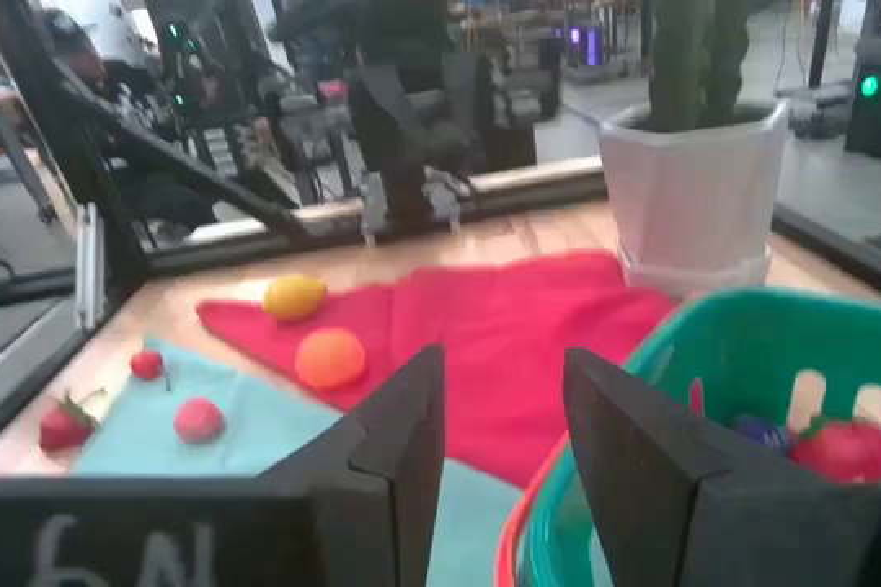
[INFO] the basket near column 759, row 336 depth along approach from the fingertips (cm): 15.6
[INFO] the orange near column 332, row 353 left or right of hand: left
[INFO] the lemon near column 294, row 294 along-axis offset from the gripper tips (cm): 36.8
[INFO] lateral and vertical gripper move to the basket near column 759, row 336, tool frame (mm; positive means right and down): [+148, +65]
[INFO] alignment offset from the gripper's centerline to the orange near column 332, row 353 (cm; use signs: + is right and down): [-10.7, +13.0]
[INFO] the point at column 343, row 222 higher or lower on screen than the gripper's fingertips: higher
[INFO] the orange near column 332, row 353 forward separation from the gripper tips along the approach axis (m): 0.263
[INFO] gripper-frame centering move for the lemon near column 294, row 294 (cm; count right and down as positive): [-16.5, +12.3]
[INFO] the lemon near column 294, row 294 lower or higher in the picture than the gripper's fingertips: higher
